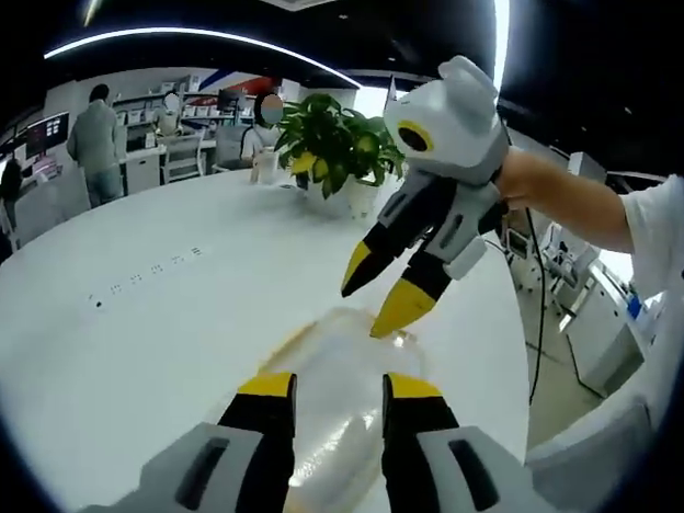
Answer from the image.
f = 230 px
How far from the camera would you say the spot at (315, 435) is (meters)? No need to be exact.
0.16 meters.

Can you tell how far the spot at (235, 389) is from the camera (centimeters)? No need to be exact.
19 centimeters.

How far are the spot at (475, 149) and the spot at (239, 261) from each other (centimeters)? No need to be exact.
37 centimeters.

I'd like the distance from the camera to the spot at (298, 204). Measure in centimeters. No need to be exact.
68 centimeters.

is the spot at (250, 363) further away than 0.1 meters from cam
Yes.

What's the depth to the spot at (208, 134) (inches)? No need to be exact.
92 inches.

